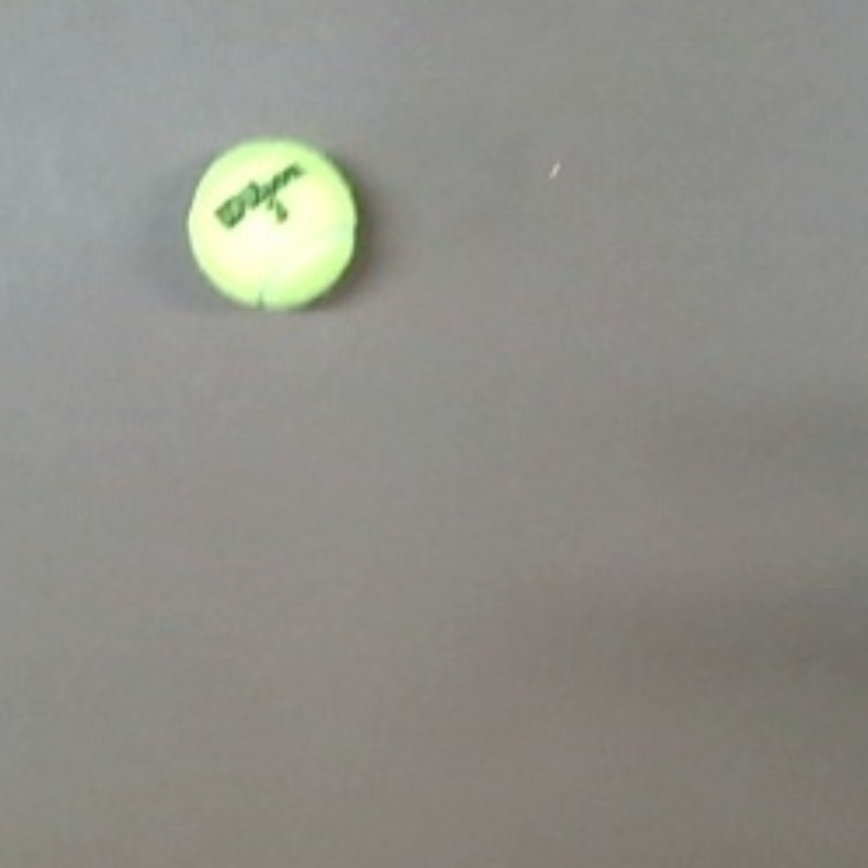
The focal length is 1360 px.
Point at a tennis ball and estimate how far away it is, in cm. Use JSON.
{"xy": [274, 204], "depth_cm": 54.0}
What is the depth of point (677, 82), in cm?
58.6
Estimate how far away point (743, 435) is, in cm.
60.9
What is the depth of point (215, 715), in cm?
63.7
